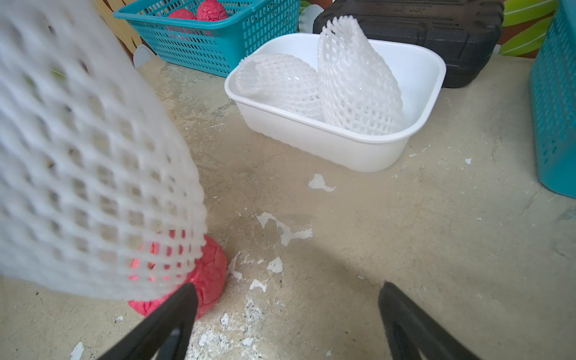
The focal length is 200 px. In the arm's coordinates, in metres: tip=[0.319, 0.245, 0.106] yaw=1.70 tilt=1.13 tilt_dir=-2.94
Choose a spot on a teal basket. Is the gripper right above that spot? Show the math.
Teal basket: pixel (208, 46)
Spot straight below the gripper: (304, 318)
Gap right in the image ≈ -0.139 m
Gap up in the image ≈ 0.356 m
Image right, in the arm's axes = (cos(yaw), sin(yaw)) = (cos(1.70), sin(1.70)) = (-0.129, 0.992)
Image up, in the arm's axes = (-sin(yaw), cos(yaw)) = (-0.992, -0.129)
Move = gap right · image right + gap up · image up = -0.139 · (-0.129, 0.992) + 0.356 · (-0.992, -0.129) = (-0.335, -0.184) m
Target = tip + move = (0.319, 0.245) + (-0.335, -0.184) = (-0.016, 0.061) m
Distance to move = √((-0.335)² + (-0.184)²) = 0.382 m
Lined up (within 0.02 m)? 0.382 ≥ 0.02, so no
